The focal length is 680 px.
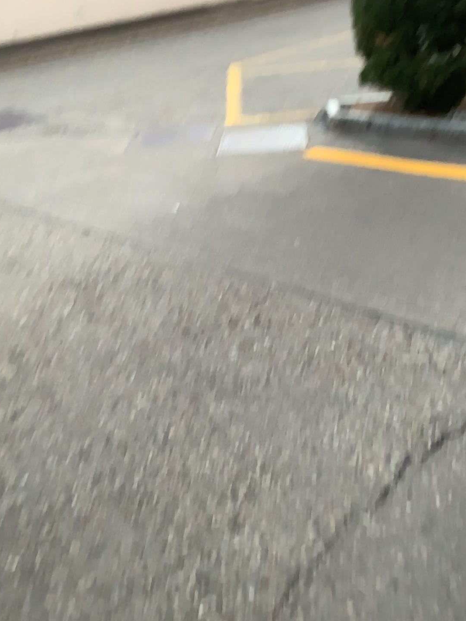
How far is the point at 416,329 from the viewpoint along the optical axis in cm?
276

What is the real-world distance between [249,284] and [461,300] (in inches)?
39.5

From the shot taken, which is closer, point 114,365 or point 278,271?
point 114,365

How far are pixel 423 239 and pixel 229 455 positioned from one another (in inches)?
71.3

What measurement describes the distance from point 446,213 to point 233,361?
1751mm

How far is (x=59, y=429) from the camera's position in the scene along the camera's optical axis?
2534 mm

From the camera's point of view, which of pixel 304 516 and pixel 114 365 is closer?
pixel 304 516

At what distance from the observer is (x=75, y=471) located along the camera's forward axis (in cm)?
232

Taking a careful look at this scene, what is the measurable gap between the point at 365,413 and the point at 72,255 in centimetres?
223

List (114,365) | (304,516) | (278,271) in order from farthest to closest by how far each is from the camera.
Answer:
(278,271) → (114,365) → (304,516)

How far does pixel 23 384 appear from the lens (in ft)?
9.28

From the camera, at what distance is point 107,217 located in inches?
176

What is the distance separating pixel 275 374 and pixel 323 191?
2053mm

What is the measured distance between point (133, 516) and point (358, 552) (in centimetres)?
68

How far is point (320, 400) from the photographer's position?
2.45 metres

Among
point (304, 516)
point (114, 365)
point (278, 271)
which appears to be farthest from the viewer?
point (278, 271)

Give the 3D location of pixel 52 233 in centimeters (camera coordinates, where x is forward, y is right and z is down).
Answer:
(435, -114, -49)

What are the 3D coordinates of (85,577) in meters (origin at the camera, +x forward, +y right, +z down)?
(1.94, -0.41, 0.73)

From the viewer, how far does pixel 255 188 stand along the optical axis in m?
4.58

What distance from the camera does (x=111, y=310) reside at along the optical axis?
10.8ft

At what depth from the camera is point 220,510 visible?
81.8 inches

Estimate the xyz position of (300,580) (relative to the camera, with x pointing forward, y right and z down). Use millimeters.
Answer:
(1820, 178, 705)
